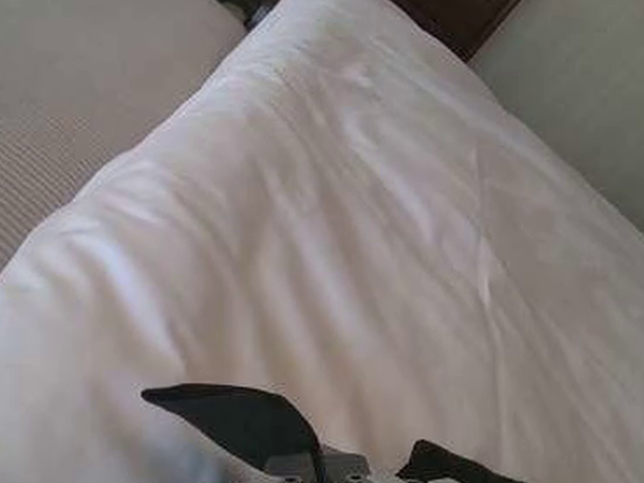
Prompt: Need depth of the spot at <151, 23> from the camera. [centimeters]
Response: 108.6 centimeters.

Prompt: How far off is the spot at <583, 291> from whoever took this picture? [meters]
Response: 0.862 meters.

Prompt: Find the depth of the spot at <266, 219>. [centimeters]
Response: 49.8 centimeters.

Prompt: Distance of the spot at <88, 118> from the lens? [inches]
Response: 30.5 inches.

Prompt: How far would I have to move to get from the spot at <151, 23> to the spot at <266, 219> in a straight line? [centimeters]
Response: 70.7 centimeters.

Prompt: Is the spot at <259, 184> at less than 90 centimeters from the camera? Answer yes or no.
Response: Yes.

